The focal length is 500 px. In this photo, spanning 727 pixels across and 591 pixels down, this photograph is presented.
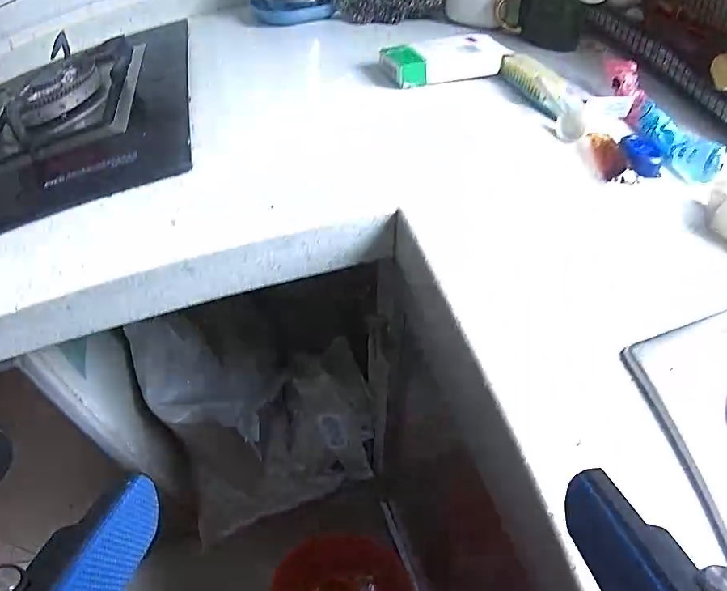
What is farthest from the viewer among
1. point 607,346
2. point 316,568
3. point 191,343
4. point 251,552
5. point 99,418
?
point 251,552

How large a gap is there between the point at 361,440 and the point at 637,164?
0.605 metres

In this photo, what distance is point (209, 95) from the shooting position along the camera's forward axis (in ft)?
1.489

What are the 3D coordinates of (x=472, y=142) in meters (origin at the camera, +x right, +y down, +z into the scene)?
(0.090, -0.129, 0.392)

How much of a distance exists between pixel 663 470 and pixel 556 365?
0.085 meters

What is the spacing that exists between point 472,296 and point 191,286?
189 mm

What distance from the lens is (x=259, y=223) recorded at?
32.9cm

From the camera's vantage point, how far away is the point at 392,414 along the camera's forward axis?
60.2 cm

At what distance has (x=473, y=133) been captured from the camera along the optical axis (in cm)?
40.1

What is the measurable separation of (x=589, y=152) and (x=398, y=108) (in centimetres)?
17.4

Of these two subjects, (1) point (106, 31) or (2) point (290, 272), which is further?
(1) point (106, 31)

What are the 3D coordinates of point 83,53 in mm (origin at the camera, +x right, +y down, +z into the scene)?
(-411, -367, 585)

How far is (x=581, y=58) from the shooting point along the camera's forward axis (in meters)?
0.531

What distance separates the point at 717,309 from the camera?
11.09 inches

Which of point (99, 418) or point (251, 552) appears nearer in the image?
point (99, 418)

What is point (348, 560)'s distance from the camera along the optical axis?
755 mm

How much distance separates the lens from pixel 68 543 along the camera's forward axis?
0.075m
